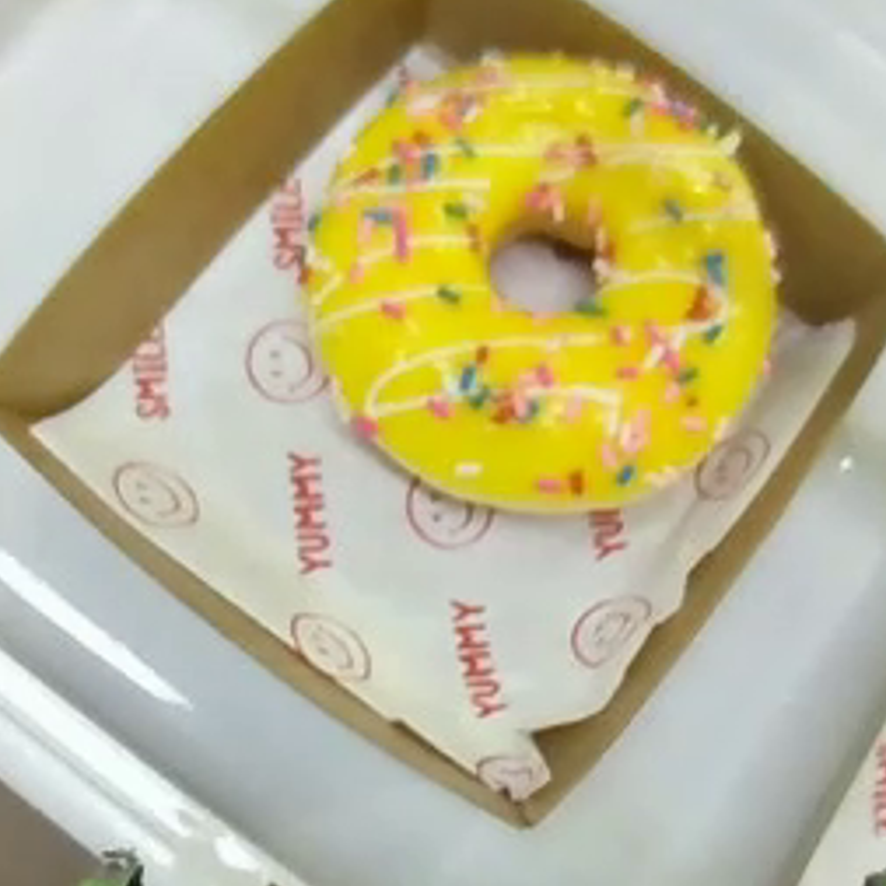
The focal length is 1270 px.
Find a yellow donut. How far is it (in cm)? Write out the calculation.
Pixel: (516, 407)
Opposite edges: (309, 283), (775, 283)
Size in pixels = 775 - 309 = 466 px
Physical size ≈ 8.9 cm
Distance from the camera = focal length · physical size / size in pixels = 1270 · 8.9 / 466 = 24.3 cm
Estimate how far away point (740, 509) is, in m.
0.244
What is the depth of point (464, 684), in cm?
24.9
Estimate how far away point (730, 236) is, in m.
0.233
